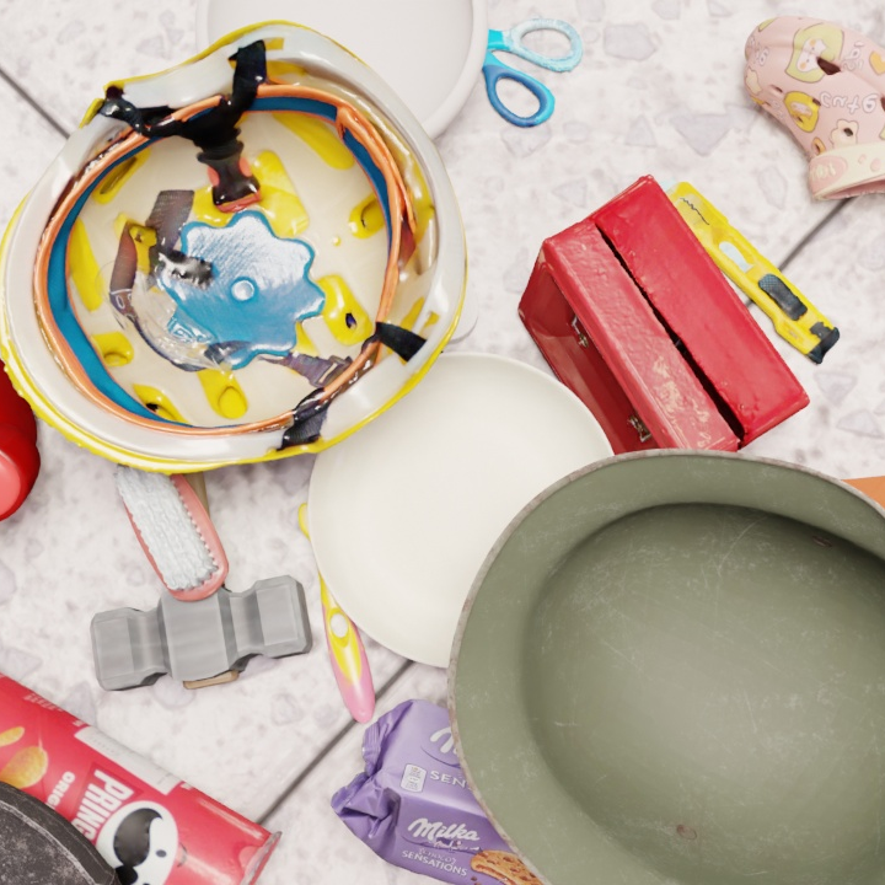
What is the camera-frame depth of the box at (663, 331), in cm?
64.5
